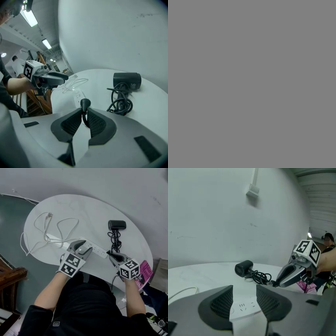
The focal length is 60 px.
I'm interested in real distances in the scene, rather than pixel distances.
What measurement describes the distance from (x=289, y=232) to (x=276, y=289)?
3.130ft

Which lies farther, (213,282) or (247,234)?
(247,234)

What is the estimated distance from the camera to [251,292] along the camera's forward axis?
0.227 meters

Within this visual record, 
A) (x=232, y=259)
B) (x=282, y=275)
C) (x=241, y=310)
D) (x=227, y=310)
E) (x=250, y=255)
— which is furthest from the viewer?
(x=250, y=255)

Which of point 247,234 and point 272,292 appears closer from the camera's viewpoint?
point 272,292

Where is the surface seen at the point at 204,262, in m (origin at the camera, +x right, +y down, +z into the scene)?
(-0.333, 0.072, 0.337)

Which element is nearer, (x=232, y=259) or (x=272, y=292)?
(x=272, y=292)

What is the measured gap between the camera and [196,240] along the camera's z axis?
0.274m

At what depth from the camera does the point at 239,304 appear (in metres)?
0.140

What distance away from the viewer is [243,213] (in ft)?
1.278

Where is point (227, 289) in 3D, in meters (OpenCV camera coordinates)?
(-0.035, 0.056, 0.073)

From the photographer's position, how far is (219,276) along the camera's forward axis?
0.268m

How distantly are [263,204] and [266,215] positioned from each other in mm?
100

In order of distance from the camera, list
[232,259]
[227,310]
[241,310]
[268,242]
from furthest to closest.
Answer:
1. [268,242]
2. [232,259]
3. [241,310]
4. [227,310]

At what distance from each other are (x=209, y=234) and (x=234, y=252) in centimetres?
21.8

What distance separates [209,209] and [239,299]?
1.650 feet

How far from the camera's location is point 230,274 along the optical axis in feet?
1.016

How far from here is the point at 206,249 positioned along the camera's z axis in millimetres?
326

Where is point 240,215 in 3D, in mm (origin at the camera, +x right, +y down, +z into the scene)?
(-71, -263, 386)

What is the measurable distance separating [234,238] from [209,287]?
34.2cm

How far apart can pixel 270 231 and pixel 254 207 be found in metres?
0.273

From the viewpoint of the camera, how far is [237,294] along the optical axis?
20.0 cm

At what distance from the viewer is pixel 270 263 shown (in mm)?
741
